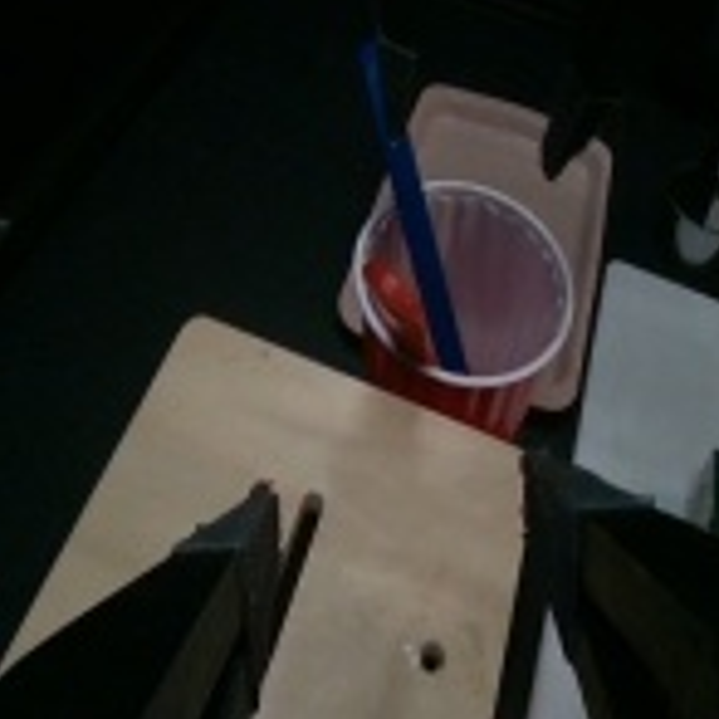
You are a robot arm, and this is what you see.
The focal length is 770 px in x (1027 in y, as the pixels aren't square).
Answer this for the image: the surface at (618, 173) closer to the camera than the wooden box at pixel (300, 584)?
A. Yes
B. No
B

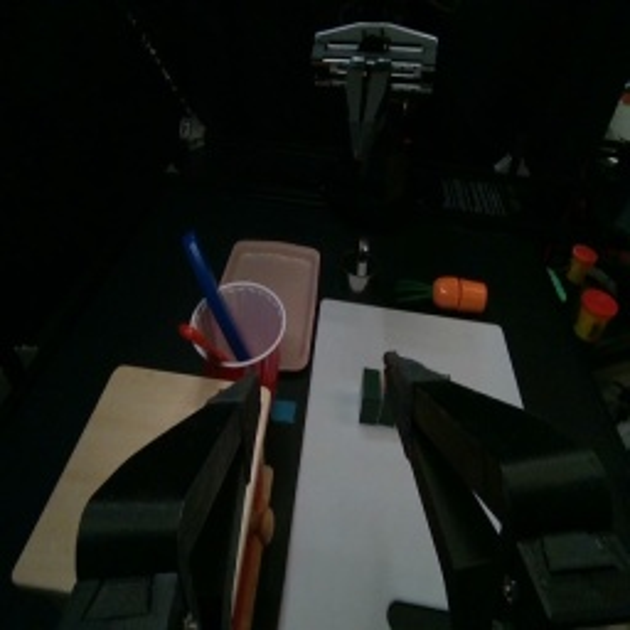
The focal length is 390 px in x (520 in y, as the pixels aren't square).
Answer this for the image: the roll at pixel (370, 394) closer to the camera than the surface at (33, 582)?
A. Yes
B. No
B

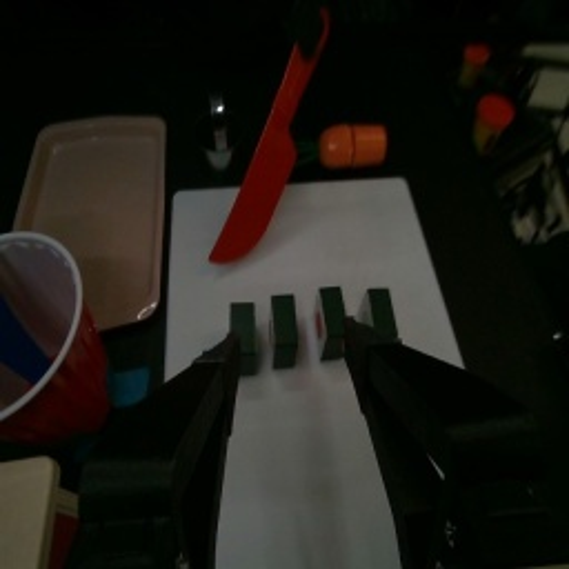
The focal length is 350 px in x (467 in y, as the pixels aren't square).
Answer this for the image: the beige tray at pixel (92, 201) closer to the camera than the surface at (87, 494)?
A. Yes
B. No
B

